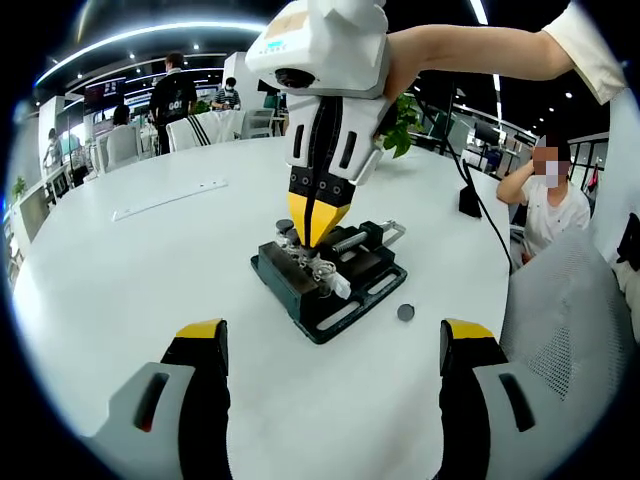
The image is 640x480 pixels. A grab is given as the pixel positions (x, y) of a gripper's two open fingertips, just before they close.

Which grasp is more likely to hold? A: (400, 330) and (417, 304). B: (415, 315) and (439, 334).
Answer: A

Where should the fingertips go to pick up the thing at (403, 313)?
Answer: [[393, 304], [417, 324]]

